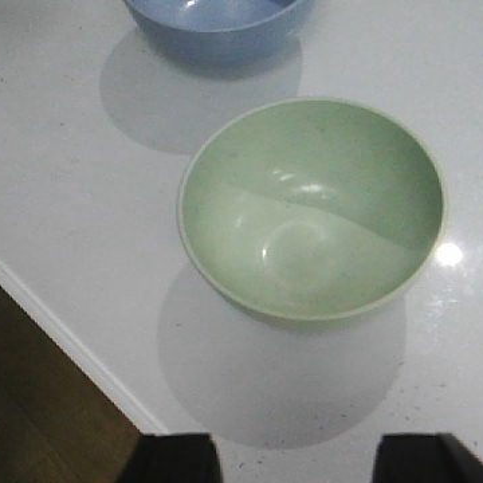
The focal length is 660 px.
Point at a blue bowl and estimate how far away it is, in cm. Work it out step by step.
Location: (200, 32)
Endpoints: (145, 33), (295, 33)
Size in pixels = 295 - 145 = 150 px
Actual size ≈ 9.5 cm
Depth = focal length × actual size / size in pixels = 660 × 9.5 / 150 = 41.8 cm
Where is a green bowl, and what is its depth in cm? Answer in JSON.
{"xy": [310, 201], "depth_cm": 38.9}
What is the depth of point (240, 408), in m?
0.352
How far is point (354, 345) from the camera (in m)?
0.368
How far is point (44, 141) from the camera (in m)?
0.440
